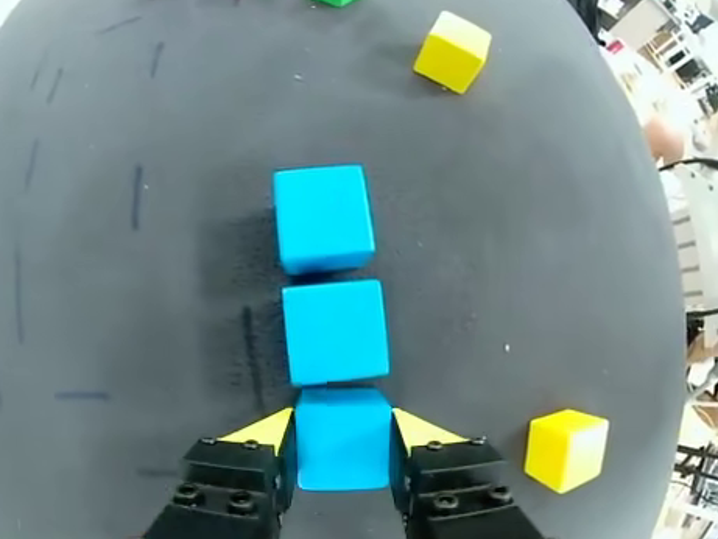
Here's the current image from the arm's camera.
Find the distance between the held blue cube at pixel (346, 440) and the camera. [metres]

0.092 m

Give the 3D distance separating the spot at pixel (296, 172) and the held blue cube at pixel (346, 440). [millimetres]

87 mm

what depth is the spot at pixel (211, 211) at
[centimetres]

12.5 cm

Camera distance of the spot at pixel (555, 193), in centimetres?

15.7 cm

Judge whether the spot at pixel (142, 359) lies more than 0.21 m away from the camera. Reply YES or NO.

NO

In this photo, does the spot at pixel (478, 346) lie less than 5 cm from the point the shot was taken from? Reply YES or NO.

NO

